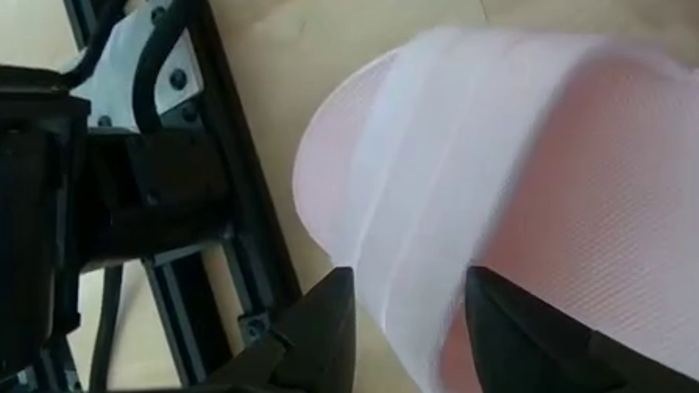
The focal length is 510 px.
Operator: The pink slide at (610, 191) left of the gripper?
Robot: No.
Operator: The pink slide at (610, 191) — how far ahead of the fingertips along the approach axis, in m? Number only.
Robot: 0.037
